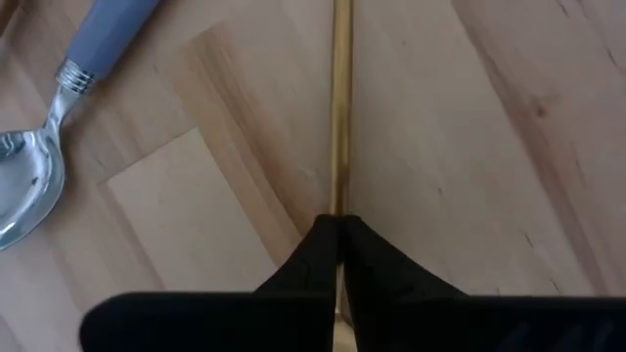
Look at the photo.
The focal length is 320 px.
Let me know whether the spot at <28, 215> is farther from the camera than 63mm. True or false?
true
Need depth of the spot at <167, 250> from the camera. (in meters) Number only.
0.117
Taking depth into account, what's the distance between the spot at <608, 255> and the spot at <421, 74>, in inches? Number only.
3.5
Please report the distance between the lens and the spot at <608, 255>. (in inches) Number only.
4.2
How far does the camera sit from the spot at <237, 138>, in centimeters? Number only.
10.9
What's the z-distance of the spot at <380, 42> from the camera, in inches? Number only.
4.0
